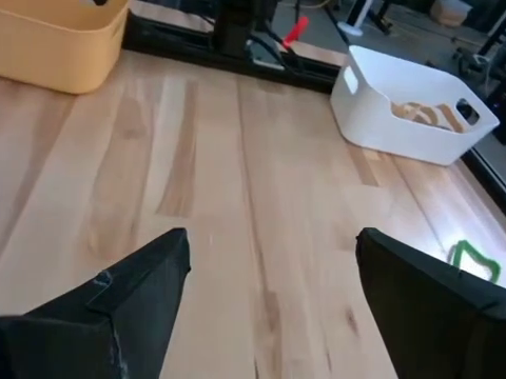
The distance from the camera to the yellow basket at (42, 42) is 32.0 centimetres.
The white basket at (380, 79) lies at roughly 52.3 centimetres from the camera.
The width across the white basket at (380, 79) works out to 20.5 centimetres.
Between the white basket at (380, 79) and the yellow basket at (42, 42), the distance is 44.8 centimetres.
